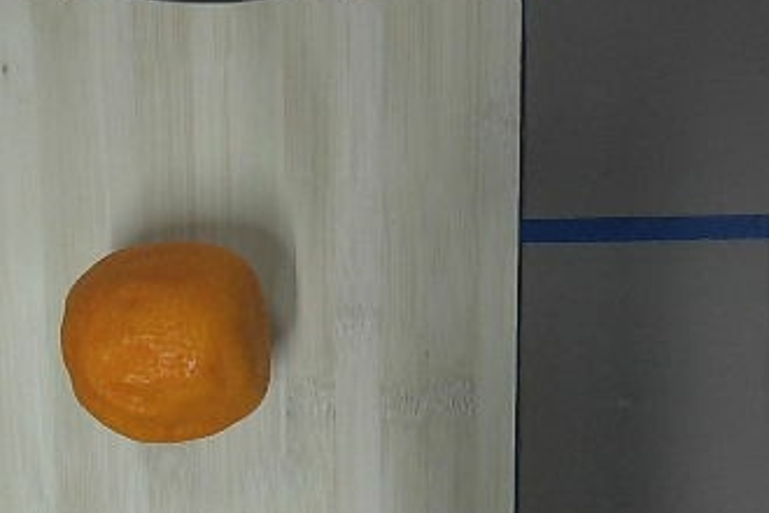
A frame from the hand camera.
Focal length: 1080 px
What width must the gripper clear to close on the orange? Answer: 0.072 m.
